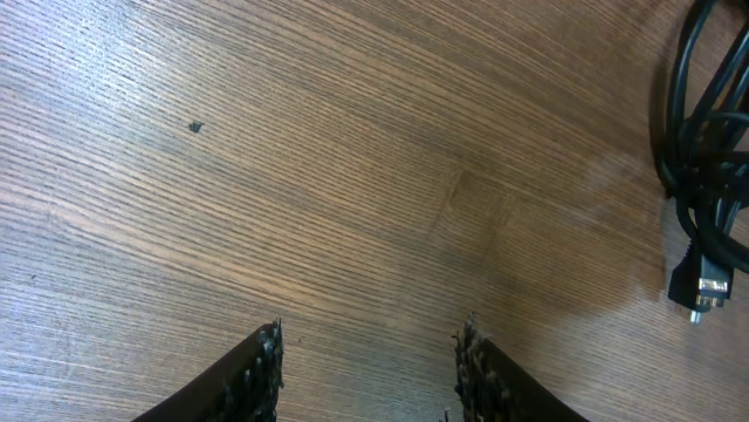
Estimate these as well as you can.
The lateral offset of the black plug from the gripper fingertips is 197 mm right.
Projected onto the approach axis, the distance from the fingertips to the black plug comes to 116 mm.
